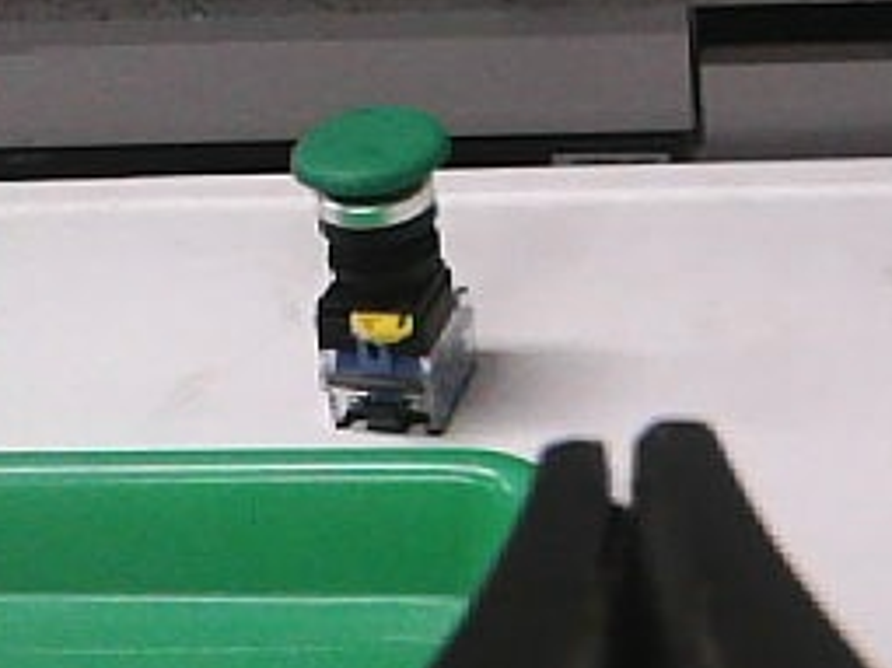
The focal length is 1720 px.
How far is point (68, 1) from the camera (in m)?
0.544
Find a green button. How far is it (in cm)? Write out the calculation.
Pixel: (379, 152)
Edges: (292, 167), (451, 141)
Size in the image = √((451 - 292)² + (167 - 141)²) = 161 px
Real size ≈ 3.9 cm
Depth = focal length × real size / size in the image = 1720 × 3.9 / 161 = 41.7 cm
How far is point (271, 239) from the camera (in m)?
0.537
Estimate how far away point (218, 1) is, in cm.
54.0
